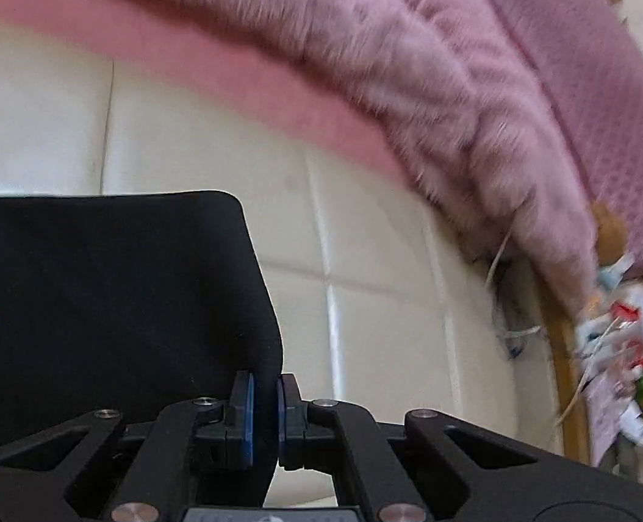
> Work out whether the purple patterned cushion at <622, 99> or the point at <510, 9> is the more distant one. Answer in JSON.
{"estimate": "point at <510, 9>"}
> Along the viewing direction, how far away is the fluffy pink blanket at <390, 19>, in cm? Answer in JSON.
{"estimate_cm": 45.1}
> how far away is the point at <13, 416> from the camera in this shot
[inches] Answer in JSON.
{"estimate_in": 6.1}
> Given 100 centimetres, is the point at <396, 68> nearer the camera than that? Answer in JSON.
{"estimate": true}
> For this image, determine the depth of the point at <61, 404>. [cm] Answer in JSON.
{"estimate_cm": 17.1}
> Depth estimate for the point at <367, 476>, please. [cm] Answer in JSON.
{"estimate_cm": 7.1}
